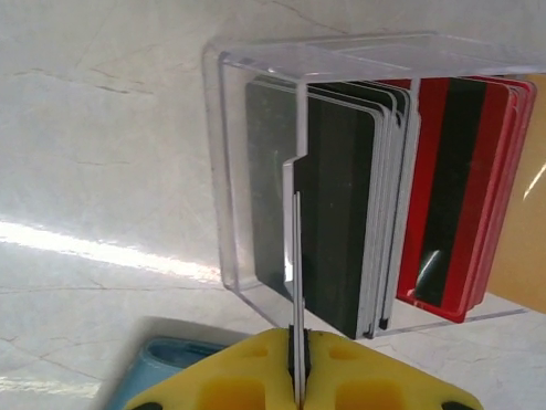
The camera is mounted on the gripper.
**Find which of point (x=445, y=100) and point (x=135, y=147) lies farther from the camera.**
point (x=135, y=147)

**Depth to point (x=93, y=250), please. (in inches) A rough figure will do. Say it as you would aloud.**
seven inches

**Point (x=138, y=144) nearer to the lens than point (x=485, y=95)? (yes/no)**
no

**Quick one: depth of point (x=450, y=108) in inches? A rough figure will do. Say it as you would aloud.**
five inches

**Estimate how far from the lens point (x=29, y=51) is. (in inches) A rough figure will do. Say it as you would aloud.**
five inches

